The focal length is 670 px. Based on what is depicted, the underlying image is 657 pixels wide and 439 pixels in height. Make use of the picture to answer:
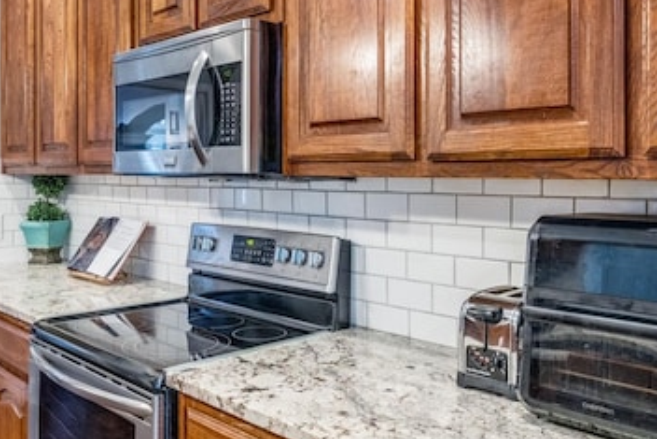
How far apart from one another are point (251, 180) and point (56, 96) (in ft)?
3.29

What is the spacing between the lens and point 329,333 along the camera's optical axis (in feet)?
6.05

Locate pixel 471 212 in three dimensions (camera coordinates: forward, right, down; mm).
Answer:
(1635, 344, -21)

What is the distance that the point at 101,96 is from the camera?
2313mm

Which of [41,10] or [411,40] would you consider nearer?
[411,40]

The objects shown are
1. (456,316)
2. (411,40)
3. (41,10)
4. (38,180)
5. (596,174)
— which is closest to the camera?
(596,174)

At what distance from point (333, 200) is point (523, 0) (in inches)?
36.4

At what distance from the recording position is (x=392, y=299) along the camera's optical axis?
1822mm

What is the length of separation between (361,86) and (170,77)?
67 cm

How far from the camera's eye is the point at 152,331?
6.17ft

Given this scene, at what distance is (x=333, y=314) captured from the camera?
1869mm

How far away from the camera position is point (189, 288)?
2.32 meters

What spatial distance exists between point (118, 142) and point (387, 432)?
138cm

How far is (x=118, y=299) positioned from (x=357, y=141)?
1212mm

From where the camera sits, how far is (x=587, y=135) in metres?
1.12

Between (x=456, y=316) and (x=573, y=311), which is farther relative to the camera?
(x=456, y=316)

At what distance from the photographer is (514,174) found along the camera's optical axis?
1.24 meters

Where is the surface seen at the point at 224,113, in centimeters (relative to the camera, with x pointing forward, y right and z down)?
(169, -26, -27)

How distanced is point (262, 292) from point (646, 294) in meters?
1.19

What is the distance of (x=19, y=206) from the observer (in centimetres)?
318

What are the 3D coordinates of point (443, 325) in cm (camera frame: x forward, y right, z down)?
(171, 28, 26)

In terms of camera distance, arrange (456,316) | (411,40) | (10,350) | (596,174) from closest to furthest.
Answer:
(596,174) < (411,40) < (456,316) < (10,350)

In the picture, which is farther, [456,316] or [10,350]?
[10,350]
